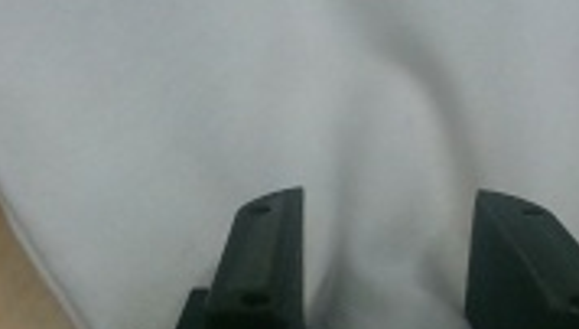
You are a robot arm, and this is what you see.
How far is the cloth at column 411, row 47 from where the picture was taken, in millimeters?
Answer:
136 millimeters
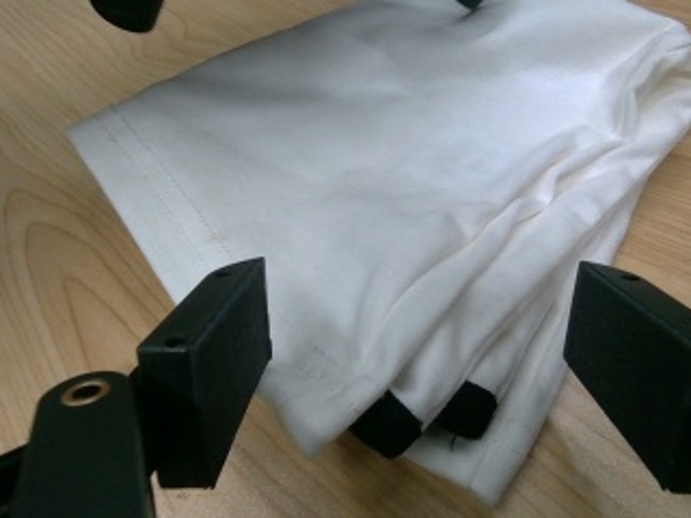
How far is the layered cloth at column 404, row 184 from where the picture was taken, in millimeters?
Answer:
149 millimeters
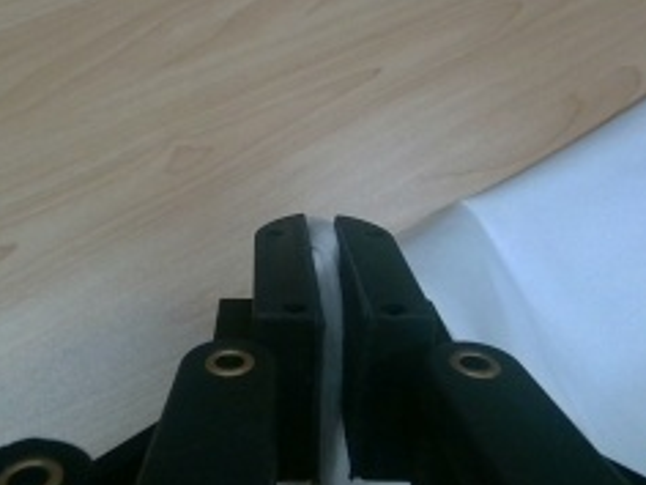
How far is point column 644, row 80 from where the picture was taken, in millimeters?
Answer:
304 millimeters
